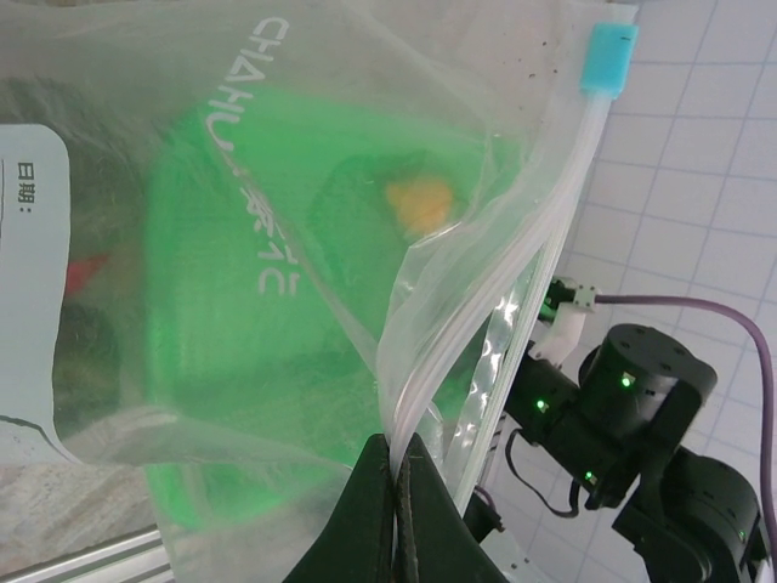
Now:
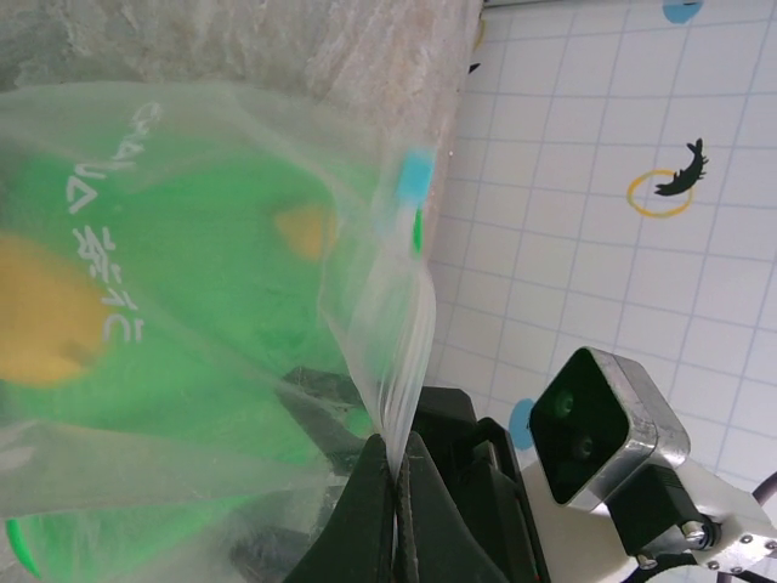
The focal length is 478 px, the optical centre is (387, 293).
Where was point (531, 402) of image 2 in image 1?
hidden
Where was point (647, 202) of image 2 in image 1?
out of view
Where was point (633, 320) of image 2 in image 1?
[770, 320]
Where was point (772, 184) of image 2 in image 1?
out of view
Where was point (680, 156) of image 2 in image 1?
out of view
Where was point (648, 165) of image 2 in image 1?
out of view
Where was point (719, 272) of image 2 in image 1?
out of view
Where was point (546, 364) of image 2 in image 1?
hidden
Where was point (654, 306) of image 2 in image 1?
out of view
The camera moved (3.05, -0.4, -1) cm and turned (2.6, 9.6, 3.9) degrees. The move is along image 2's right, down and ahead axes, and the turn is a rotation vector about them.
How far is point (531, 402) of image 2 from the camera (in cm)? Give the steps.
Same point in image 1: hidden, so can't triangulate
Depth by eye: about 74.7 cm
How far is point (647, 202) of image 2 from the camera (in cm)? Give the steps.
Same point in image 1: out of view, so can't triangulate
Depth by eye: about 66.8 cm
